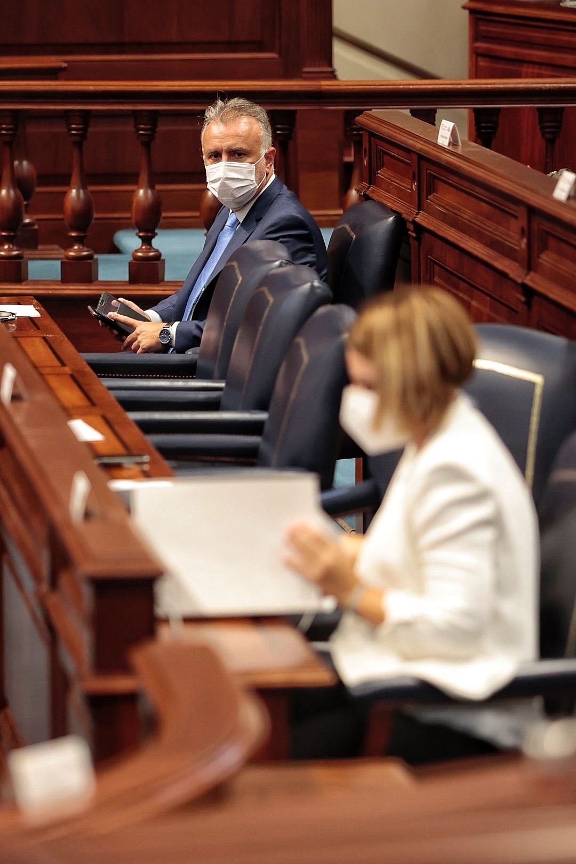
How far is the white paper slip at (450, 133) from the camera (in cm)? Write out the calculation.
Opposite edges: (446, 119), (446, 147)
True span ≈ 6.9 cm
Apparent span = 147 − 119 = 28 px
Focal length ≈ 2630 px
Distance from the camera = focal length × true span ÷ apparent span = 2630 × 6.9 ÷ 28 = 648.1 cm
